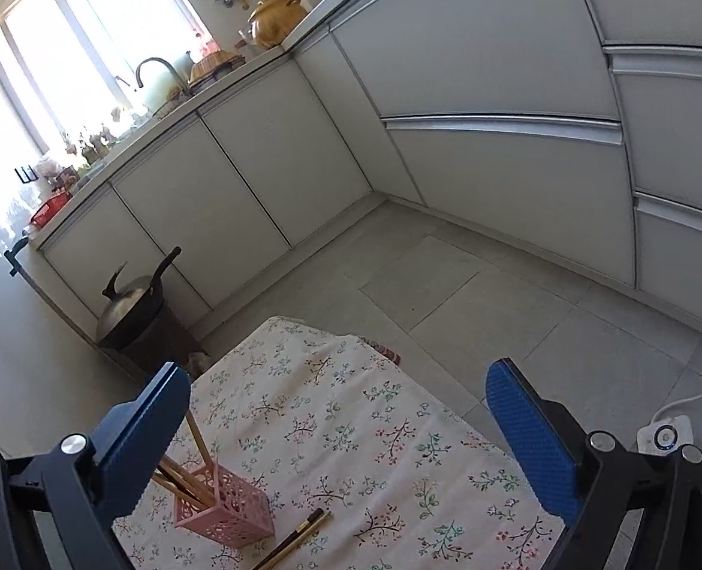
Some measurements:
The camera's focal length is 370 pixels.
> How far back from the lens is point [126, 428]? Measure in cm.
About 7.3 centimeters from the camera.
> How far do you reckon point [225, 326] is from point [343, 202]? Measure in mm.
The distance is about 690 millimeters.
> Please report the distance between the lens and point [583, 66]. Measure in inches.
I'd say 13.9 inches.
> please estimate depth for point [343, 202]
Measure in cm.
It's 144.6 centimeters away.
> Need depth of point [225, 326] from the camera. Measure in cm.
143.0 centimeters or so.
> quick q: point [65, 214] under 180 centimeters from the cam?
yes
